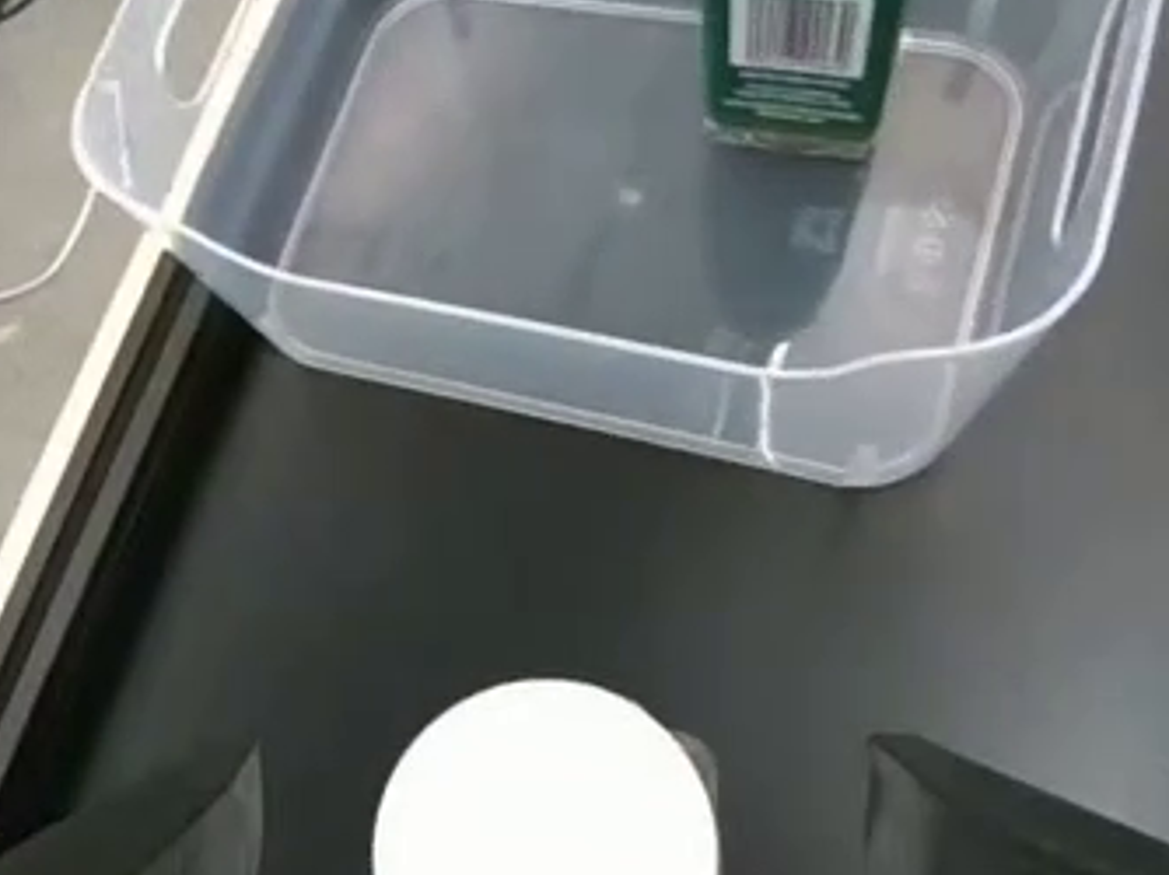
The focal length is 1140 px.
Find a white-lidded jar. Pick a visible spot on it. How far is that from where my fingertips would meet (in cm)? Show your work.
Where the fingertips would meet: pixel (566, 779), depth ≈ 11.0 cm
White-lidded jar: pixel (551, 859), depth ≈ 14.4 cm
Forward = object depth − fingertip depth = 14.4 − 11.0 = 3.4 cm
Right of the fingertips ≈ 0.1 cm
Down from the fingertips ≈ 1.6 cm
Distance = √(forward² + right² + down²) = √(3.4² + 0.1² + 1.6²) = 3.8 cm
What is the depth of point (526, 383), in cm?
25.7
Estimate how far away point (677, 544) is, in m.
0.265
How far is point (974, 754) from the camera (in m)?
0.239
